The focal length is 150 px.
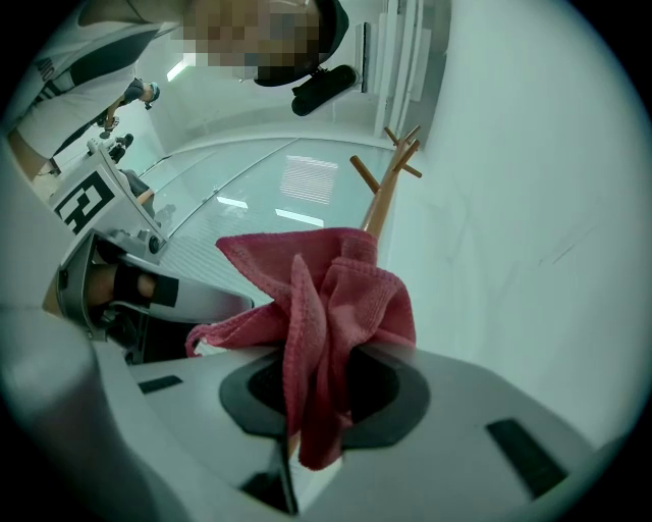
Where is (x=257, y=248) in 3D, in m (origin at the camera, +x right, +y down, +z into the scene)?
(-0.046, -0.008, 0.095)

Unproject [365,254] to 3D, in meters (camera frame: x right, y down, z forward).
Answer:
(0.025, -0.004, 0.100)

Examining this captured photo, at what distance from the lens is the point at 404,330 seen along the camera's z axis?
93 millimetres

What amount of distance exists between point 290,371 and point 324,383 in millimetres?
27

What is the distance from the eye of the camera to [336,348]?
83 mm

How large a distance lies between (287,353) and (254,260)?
59mm

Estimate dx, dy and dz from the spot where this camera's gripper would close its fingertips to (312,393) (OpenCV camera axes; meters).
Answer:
(-0.003, 0.032, -0.027)

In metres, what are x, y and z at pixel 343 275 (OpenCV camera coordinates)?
(0.010, 0.010, 0.095)

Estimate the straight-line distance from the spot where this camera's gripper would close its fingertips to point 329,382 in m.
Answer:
0.036

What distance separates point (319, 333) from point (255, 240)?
0.070m

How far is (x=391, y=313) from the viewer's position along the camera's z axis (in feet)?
0.310

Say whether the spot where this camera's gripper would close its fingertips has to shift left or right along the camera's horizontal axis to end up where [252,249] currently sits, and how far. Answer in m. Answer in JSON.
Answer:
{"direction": "left", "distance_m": 0.042}

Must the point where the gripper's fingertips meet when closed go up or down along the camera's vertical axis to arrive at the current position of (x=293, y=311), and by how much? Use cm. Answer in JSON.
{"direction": "up", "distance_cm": 2.5}

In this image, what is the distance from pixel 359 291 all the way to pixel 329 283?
0.75 inches

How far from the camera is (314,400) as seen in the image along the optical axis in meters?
0.079

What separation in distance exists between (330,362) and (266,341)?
0.041 metres

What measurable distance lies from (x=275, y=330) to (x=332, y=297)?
4.1 cm

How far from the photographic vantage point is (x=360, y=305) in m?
0.093

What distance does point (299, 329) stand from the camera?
0.248 ft

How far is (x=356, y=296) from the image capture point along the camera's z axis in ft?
0.309

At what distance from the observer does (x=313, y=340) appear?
0.079m

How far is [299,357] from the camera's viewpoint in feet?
0.239
